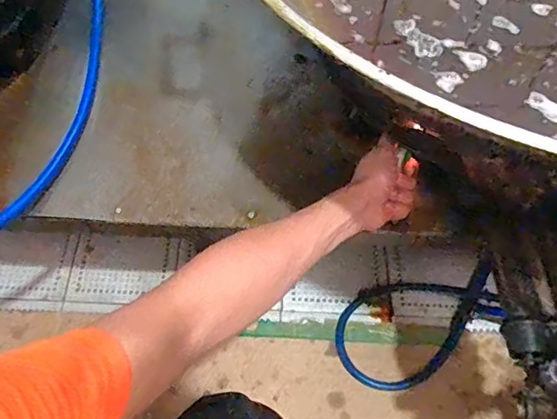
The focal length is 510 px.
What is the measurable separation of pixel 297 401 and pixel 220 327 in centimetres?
49.8

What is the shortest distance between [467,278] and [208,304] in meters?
0.703

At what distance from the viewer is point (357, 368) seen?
915mm

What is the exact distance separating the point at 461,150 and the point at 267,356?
19.75 inches

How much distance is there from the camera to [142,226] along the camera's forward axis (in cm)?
66.4

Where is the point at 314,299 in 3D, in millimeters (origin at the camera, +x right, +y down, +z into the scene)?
(66, 168, 977)

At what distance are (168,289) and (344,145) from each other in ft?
1.274

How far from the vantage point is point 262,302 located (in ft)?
1.565

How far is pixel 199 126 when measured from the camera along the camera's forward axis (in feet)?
2.446

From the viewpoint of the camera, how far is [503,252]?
0.631 meters

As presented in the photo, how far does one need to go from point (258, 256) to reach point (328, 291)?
1.757 feet

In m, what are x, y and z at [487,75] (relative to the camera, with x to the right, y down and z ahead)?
(0.205, -0.132, 0.507)

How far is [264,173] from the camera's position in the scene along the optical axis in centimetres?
71.2

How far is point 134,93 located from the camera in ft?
2.499

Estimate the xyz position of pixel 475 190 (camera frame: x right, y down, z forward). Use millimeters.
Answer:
(238, -24, 631)

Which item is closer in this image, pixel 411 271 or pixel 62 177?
pixel 62 177

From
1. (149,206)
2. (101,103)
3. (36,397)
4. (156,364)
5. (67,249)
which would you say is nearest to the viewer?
(36,397)

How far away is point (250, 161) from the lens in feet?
2.372

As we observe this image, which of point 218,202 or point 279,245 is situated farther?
point 218,202

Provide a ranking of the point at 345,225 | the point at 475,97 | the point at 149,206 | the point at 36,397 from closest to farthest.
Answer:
the point at 36,397, the point at 475,97, the point at 345,225, the point at 149,206

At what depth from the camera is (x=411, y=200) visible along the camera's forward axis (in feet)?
2.079

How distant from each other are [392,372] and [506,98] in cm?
58.0
